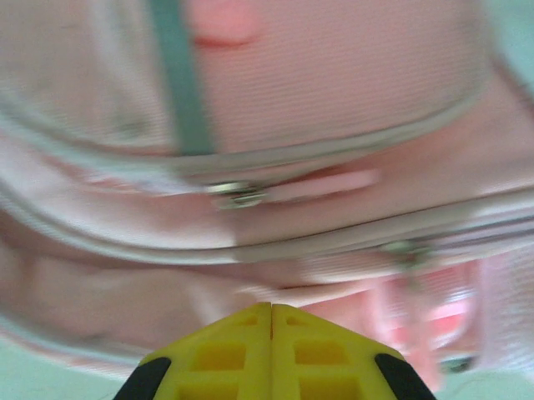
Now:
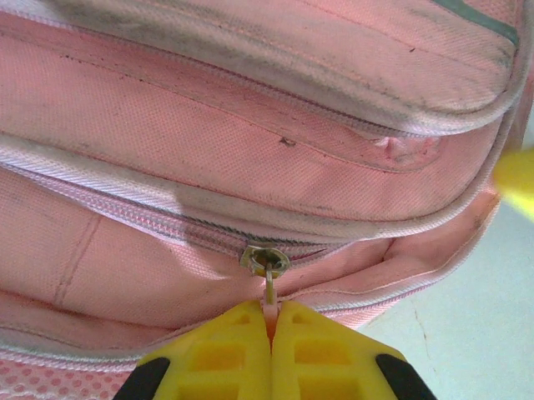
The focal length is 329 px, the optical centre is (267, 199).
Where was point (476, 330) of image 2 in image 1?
out of view
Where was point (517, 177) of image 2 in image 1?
out of view
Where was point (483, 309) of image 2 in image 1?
out of view
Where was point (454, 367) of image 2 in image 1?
out of view
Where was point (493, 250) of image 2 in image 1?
out of view
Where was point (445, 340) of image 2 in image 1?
out of view
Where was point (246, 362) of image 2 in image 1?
on the gripper
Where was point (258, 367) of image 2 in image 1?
on the gripper
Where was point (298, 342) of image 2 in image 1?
on the gripper
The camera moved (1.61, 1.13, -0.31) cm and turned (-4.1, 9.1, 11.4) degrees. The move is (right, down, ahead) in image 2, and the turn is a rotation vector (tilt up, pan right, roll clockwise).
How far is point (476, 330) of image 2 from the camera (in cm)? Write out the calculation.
In image 1: out of view, so can't triangulate
Depth by eye ≈ 22.8 cm
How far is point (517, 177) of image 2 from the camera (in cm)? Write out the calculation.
In image 1: out of view, so can't triangulate
Depth by eye ≈ 13.2 cm
